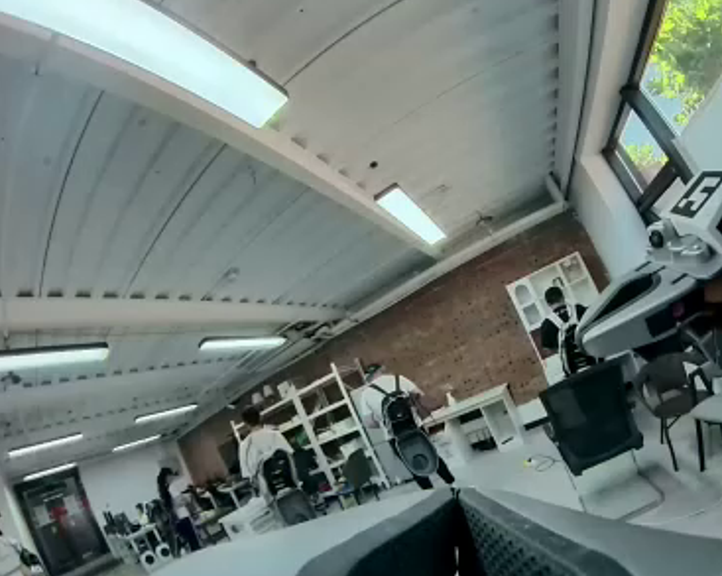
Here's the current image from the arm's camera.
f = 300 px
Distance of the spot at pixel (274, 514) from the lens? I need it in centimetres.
296.9 centimetres
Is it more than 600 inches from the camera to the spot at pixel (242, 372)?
no
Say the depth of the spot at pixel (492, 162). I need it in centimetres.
336.2 centimetres
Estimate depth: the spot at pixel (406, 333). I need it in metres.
5.568 metres
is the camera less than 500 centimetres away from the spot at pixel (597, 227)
yes
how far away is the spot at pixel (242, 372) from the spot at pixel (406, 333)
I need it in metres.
3.941 metres
